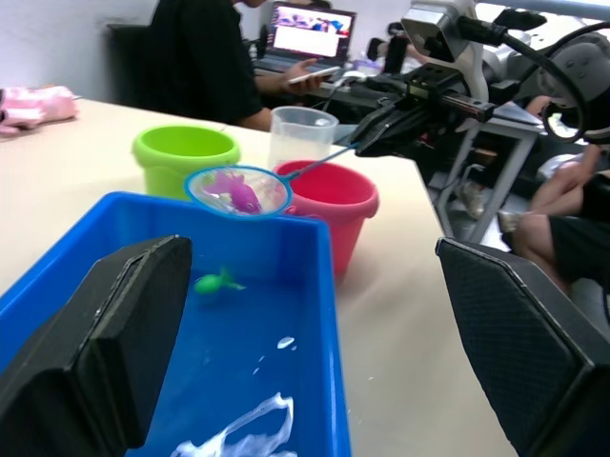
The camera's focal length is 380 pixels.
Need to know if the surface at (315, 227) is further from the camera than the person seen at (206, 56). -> nope
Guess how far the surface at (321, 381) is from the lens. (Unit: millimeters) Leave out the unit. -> 200
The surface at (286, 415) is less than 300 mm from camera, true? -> yep
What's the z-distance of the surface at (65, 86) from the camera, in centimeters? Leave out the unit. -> 82.9
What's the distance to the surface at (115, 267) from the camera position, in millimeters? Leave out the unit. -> 72
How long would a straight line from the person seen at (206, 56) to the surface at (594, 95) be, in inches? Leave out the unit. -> 30.7
